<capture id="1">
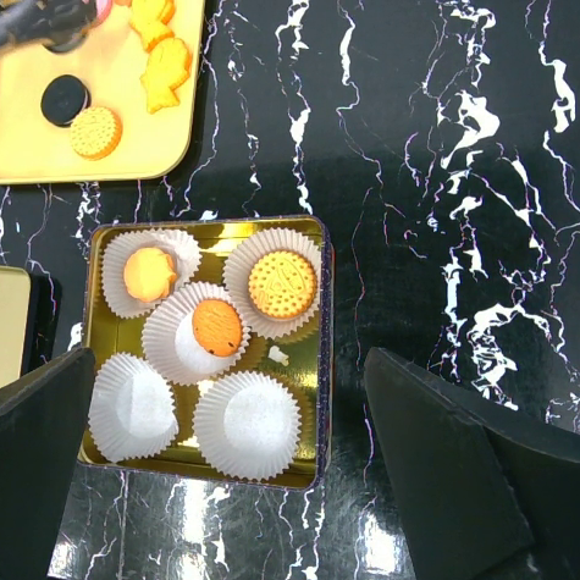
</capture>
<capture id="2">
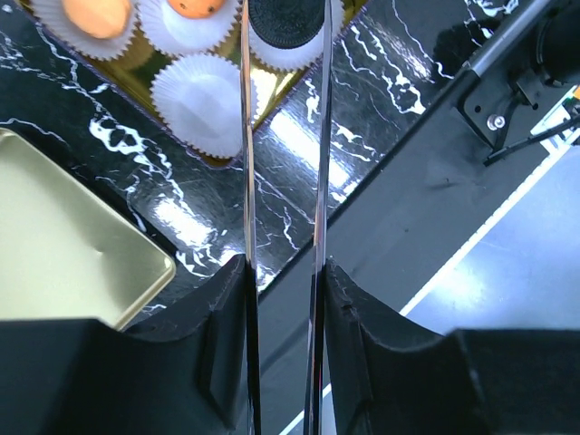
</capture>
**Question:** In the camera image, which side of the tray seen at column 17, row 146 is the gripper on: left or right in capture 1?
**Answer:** right

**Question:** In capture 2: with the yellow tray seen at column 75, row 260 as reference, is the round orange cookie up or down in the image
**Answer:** up

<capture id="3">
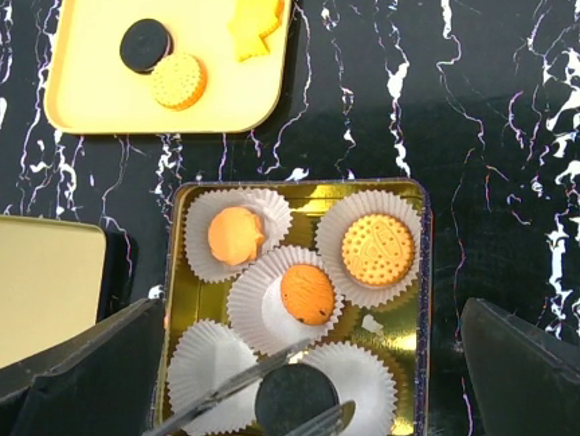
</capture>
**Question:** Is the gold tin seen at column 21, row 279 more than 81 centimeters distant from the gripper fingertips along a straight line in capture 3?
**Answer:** nope

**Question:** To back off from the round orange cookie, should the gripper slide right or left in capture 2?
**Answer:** right

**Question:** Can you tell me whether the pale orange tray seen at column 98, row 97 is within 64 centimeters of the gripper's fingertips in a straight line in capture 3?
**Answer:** yep

